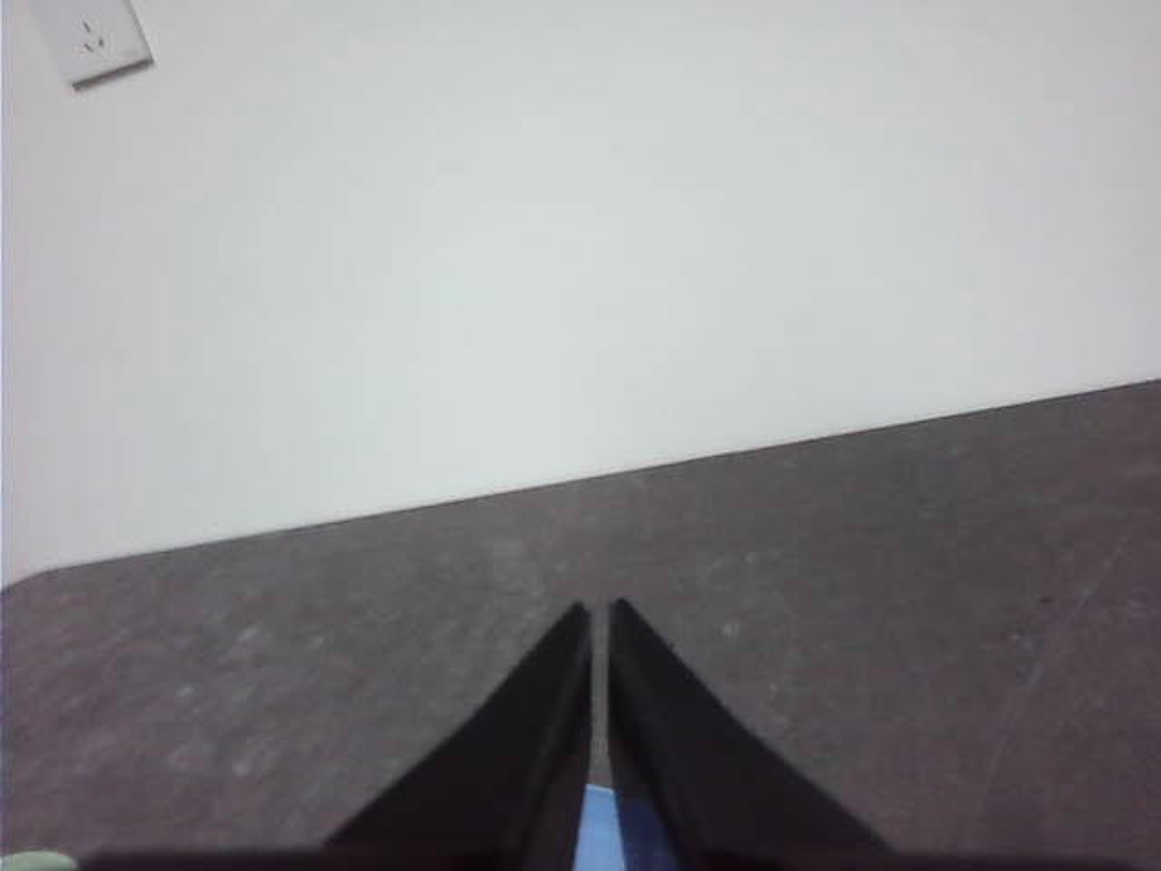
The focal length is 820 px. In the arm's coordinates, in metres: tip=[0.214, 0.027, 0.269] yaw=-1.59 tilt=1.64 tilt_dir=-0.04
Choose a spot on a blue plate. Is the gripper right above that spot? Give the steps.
Blue plate: pixel (599, 833)
Where the gripper would land: below the picture
Error right in the picture ~ -0.063 m
Error up in the picture ~ 0.210 m
Picture right, in the arm's axes = (cos(yaw), sin(yaw)) = (cos(-1.59), sin(-1.59)) = (-0.019, -1.000)
Picture up, in the arm's axes = (-sin(yaw), cos(yaw)) = (1.000, -0.019)
Move = error right * picture right + error up * picture up = -0.063 * (-0.019, -1.000) + 0.210 * (1.000, -0.019) = (0.211, 0.059) m
Target = tip + move = (0.214, 0.027) + (0.211, 0.059) = (0.425, 0.086) m
Distance to move = sqrt(0.211**2 + 0.059**2) = 0.219 m
Lined up (within 0.02 m)? 0.219 >= 0.02, so no
